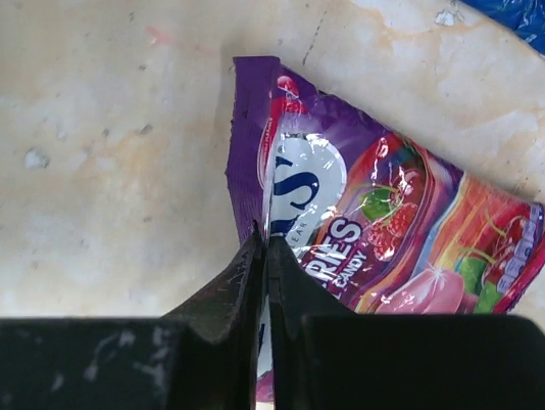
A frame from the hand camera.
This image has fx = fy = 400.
Identify the one closer to the camera: the surface at (x=136, y=311) or the purple packet at (x=399, y=230). Reply in plain English.
Answer:
The purple packet at (x=399, y=230) is the nearer one.
Give me the depth of the surface at (x=172, y=17). Answer in cm. No need to be exact. Reply in plain English.
Answer:
Its depth is about 14 cm.
Which lies at the greater depth: the surface at (x=238, y=85) or the surface at (x=404, y=53)? Reply in plain English.
Answer:
I think the surface at (x=404, y=53).
How far does the purple packet at (x=399, y=230) sit from the surface at (x=136, y=311) (cm)? No need to be exact. Reply in plain English.
Answer:
They're about 12 cm apart.
what's the real distance the surface at (x=172, y=17) to the surface at (x=223, y=128)
Answer in cm. No need to be exact. Reply in plain English.
Answer:
The distance is about 4 cm.
Need the closer of the surface at (x=299, y=73) and the surface at (x=429, y=342) to the camera. Reply in plain English.
Answer:
Pretty sure it's the surface at (x=429, y=342).
How much distance separates the camera from the surface at (x=223, y=128) (cm)? No need to be exact. Reply in plain English.
Answer:
16 cm, roughly.
Length of the straight line joining the surface at (x=238, y=85) and the surface at (x=299, y=73) (cm)? No need to be exact. Reply in plain English.
Answer:
3 cm
